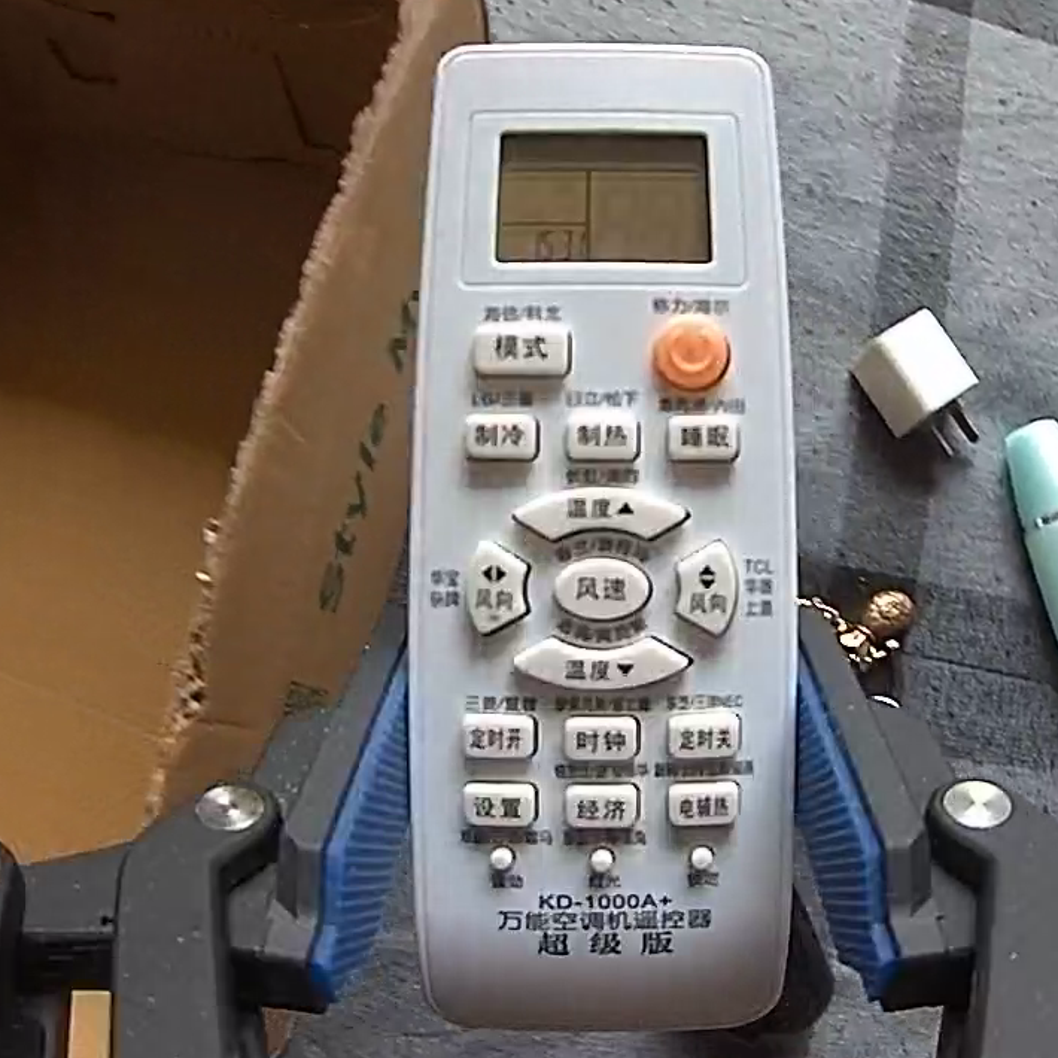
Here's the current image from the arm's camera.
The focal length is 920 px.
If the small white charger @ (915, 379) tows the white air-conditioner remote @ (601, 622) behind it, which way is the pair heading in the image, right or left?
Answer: right
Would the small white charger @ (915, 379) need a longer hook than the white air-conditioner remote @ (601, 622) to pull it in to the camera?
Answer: yes
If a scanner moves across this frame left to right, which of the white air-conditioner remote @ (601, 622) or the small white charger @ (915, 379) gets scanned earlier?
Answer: the white air-conditioner remote
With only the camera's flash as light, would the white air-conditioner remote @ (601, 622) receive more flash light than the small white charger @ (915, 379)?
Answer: yes
